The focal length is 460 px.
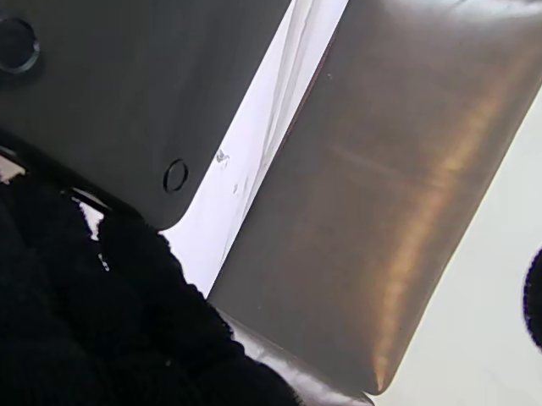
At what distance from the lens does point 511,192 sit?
1.399ft

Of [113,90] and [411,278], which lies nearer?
[113,90]

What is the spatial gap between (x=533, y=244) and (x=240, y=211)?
0.784 feet

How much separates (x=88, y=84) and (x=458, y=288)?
37.4cm

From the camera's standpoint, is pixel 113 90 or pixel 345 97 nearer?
pixel 113 90

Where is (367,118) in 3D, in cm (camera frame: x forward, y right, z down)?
(47.1, 8.7, -8.0)

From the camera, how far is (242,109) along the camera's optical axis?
0.374m

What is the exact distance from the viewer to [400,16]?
490 mm

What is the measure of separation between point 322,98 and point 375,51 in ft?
0.220

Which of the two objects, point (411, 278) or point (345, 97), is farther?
point (345, 97)

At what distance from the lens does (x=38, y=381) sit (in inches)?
2.79

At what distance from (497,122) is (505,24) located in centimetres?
9.4

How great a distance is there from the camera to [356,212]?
17.69 inches

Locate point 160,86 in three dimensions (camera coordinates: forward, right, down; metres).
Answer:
(0.136, -0.033, -0.035)

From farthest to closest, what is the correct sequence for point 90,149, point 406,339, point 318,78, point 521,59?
point 318,78 > point 521,59 > point 406,339 > point 90,149

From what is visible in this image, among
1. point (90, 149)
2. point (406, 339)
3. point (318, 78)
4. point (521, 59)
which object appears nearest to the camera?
point (90, 149)

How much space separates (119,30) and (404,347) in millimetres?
369

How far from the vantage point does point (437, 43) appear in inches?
18.66

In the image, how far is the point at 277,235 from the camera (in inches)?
18.33

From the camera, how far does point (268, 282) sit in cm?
45.6

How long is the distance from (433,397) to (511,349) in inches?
2.70

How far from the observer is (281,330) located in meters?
0.443

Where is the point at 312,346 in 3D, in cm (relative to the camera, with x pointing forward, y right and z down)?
(43.1, 3.5, 12.9)
